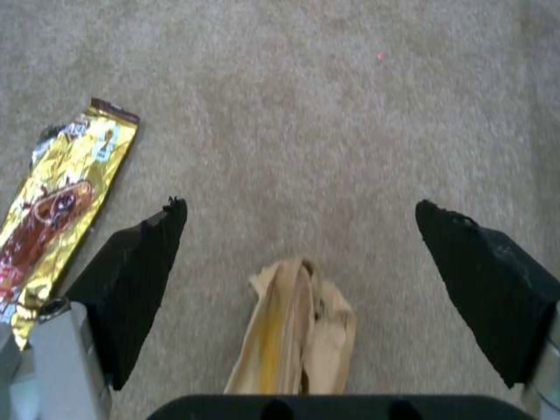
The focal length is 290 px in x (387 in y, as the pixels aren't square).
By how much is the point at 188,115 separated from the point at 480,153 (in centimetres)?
31.4

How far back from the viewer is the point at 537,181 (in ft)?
0.960

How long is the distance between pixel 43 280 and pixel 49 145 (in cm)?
9.7

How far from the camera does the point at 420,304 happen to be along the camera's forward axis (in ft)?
0.817

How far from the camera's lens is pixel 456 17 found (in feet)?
1.201

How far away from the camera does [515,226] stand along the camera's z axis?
0.275 metres

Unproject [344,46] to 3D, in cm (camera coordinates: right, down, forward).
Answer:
(7.7, -15.0, 34.5)

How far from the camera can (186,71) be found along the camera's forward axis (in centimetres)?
32.6

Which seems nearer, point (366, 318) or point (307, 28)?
point (366, 318)

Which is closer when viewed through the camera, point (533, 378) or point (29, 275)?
point (533, 378)

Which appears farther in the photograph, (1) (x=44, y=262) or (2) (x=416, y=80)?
(2) (x=416, y=80)

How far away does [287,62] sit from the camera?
33.4 centimetres

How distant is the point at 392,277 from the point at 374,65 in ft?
0.636

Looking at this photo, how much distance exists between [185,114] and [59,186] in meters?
0.127

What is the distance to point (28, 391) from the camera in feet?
0.198

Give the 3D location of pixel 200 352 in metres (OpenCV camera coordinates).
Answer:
(-0.066, 0.086, 0.232)

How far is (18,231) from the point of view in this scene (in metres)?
0.241

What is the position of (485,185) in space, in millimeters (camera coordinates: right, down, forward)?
(209, -20, 289)

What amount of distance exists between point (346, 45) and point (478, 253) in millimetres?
304

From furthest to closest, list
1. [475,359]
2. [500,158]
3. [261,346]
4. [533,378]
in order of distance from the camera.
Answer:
[500,158]
[475,359]
[261,346]
[533,378]

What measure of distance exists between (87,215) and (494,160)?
1.327ft

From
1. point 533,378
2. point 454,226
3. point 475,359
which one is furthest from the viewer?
point 475,359

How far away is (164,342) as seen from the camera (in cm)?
23.3
